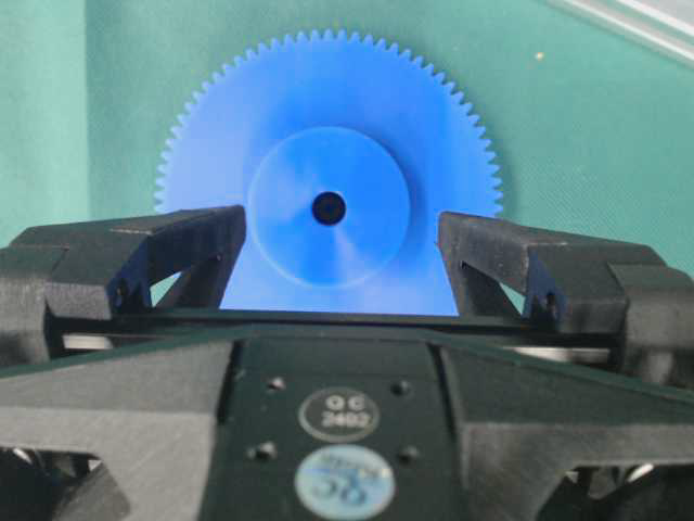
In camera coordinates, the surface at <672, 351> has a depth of 11.7 cm.
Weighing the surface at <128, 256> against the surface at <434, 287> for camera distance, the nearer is the surface at <128, 256>.
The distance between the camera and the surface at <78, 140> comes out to 25.7 cm.
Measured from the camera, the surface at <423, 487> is 7.5 cm away.
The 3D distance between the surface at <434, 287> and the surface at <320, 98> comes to 7.9 cm.
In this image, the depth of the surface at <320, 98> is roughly 24.8 cm.
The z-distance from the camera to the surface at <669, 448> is 8.8 cm.
